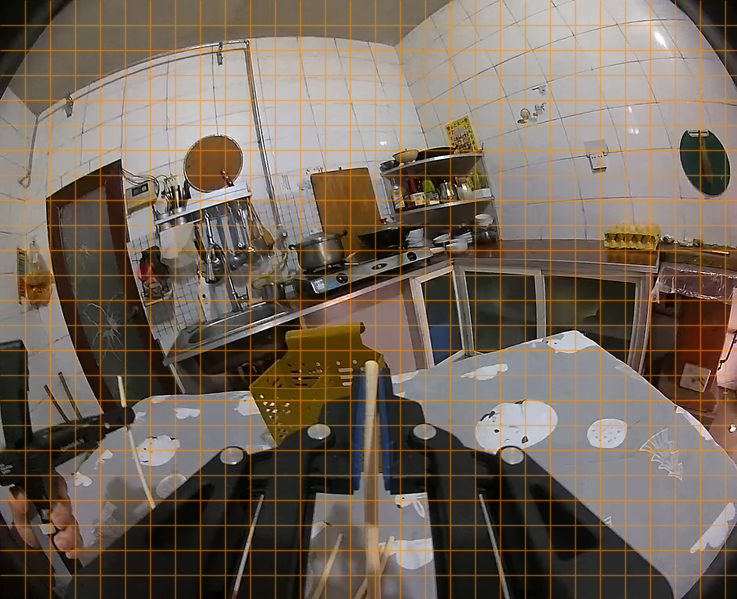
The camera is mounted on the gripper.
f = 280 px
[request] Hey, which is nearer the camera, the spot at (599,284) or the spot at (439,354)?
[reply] spot at (599,284)
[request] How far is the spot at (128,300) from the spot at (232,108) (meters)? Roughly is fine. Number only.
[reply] 1.3
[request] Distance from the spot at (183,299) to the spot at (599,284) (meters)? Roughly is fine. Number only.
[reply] 2.1
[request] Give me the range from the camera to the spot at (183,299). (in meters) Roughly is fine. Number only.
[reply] 1.4
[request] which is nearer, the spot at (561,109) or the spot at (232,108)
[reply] spot at (561,109)
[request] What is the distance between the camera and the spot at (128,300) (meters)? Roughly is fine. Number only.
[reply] 1.2
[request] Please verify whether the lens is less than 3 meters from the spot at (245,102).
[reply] yes
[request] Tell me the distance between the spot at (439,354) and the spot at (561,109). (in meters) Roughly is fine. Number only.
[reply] 1.7
